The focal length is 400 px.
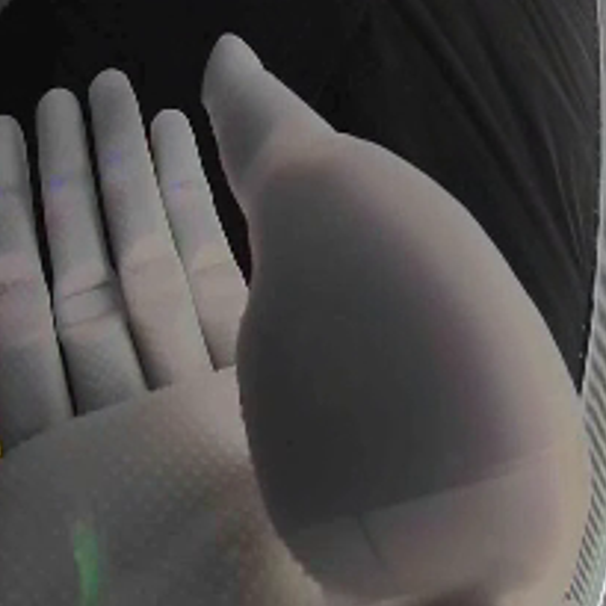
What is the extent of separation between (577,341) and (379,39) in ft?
3.127

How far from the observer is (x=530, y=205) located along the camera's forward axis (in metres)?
0.996

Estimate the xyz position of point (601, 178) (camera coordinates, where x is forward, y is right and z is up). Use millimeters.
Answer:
(1296, 1195, 328)

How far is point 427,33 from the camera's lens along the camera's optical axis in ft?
2.745

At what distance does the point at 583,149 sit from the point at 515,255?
693mm

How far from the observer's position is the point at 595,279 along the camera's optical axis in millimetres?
1184

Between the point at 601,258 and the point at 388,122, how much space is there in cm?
100.9

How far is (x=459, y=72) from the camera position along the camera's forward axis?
0.885 meters

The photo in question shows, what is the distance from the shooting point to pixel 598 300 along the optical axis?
45.26 inches

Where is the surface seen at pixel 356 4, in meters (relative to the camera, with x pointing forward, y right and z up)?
(0.735, 0.117, 0.502)

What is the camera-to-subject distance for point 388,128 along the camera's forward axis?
2.476ft

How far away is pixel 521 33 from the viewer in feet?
3.552

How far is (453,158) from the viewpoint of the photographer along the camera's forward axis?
2.776 feet

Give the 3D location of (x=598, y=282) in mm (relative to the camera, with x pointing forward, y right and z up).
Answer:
(1171, 1017, 3)

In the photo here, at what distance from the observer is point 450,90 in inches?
33.96
